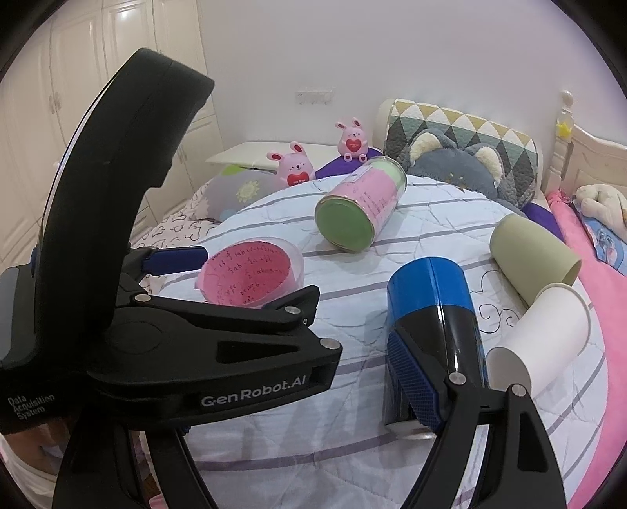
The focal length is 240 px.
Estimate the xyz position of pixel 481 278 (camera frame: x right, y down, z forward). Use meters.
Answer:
(0.184, 0.012, 0.209)

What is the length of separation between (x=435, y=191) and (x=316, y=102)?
116.9cm

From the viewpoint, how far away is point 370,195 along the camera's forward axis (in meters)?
0.23

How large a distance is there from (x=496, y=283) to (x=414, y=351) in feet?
0.63

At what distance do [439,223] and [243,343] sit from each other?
29.7 centimetres

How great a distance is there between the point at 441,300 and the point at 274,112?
5.346 feet

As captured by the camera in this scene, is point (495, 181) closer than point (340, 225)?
No

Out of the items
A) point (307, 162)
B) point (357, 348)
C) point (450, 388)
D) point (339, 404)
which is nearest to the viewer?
point (450, 388)

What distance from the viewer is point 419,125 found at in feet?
2.58

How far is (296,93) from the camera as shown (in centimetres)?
117.2

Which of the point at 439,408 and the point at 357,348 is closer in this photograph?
the point at 439,408

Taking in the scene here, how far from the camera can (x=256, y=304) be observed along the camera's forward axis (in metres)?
0.13

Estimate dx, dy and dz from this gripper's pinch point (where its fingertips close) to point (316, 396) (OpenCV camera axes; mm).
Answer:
(4, 53, 23)

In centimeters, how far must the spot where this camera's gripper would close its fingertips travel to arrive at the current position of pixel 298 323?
3.6

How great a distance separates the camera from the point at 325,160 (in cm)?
115.1

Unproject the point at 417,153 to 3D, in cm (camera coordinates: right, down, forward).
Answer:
(40.6, -42.7, 76.7)

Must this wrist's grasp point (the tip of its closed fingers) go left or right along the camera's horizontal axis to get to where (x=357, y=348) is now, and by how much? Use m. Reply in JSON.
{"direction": "right", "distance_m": 0.036}

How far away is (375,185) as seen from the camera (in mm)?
241

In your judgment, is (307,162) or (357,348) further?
(307,162)

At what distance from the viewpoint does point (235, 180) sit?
111.5 cm

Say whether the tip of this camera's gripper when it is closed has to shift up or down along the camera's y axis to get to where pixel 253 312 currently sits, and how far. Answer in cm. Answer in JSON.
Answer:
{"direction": "up", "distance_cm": 1.9}

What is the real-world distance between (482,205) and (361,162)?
57.5 centimetres

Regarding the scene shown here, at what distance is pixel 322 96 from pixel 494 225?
4.062ft

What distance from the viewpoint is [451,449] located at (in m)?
0.04

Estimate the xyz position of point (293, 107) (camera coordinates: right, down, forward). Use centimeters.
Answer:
(-9.5, -98.6, 125.4)

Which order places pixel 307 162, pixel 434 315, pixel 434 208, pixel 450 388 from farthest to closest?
1. pixel 307 162
2. pixel 434 208
3. pixel 434 315
4. pixel 450 388

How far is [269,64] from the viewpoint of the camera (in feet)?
3.57
